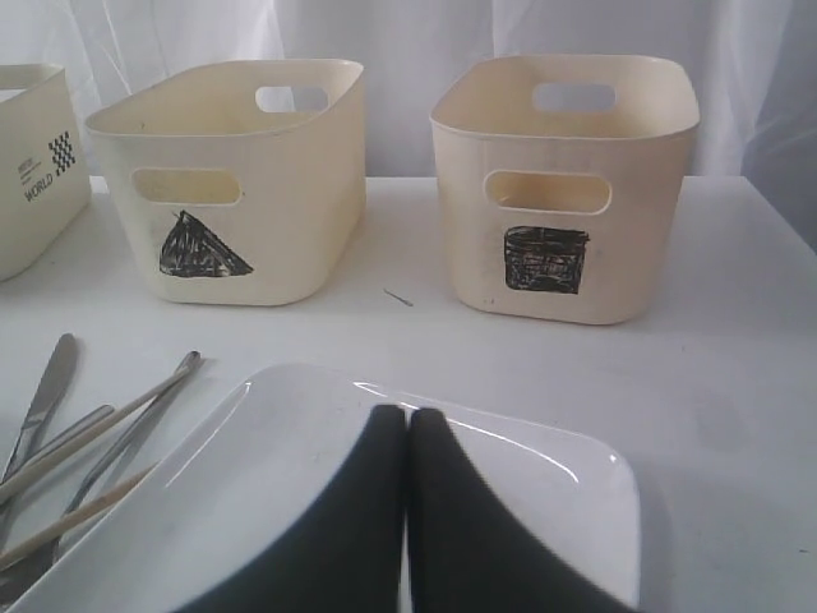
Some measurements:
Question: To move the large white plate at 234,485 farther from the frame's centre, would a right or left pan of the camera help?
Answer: Right

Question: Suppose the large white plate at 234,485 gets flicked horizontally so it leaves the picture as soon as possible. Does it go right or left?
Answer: Left

